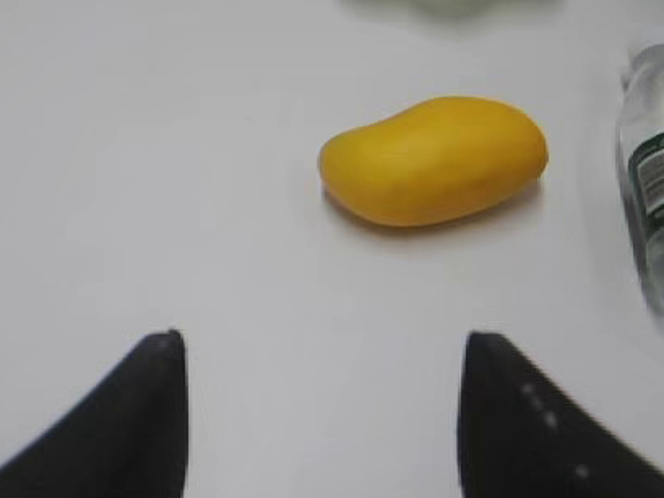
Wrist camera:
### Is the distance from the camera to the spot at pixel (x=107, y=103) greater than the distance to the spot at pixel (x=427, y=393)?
Yes.

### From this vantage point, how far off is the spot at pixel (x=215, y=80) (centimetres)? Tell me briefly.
Somewhere near 48.9cm.

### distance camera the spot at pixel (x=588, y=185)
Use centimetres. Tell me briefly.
Approximately 44.9cm.

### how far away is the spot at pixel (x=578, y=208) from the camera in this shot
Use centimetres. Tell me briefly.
About 44.0cm from the camera.

